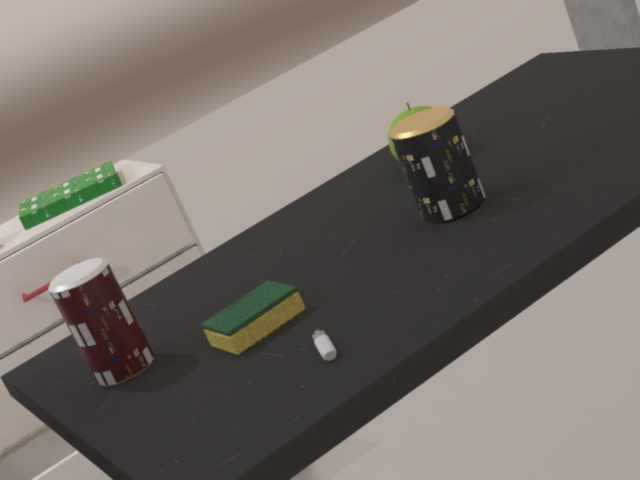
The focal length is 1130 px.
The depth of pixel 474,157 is 1381mm.
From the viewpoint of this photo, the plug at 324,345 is 1030mm away.
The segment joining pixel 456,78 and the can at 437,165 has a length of 3615mm.
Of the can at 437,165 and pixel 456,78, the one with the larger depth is pixel 456,78.
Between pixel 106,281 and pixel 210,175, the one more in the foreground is pixel 106,281.
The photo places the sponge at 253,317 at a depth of 1119mm.
